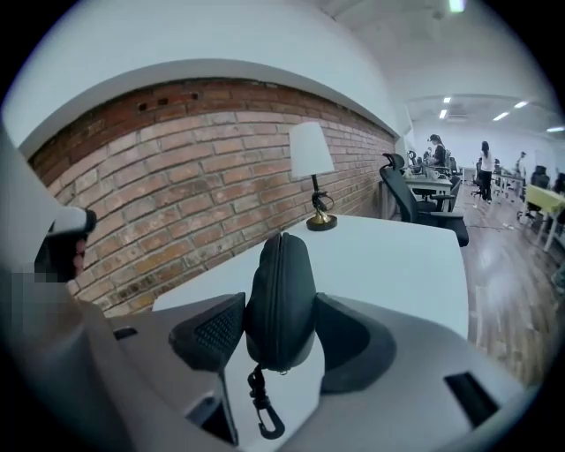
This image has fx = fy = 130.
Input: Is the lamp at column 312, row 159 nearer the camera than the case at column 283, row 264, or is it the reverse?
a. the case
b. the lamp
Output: a
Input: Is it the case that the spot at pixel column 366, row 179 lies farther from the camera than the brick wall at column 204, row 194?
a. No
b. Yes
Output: b
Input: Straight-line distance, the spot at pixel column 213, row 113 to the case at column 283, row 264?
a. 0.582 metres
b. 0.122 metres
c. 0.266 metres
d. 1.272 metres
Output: a
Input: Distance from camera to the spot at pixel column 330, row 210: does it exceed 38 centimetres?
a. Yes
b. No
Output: a
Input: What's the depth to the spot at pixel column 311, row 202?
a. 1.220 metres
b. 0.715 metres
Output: b
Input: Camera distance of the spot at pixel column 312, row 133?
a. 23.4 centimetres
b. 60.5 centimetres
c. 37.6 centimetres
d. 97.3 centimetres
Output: c
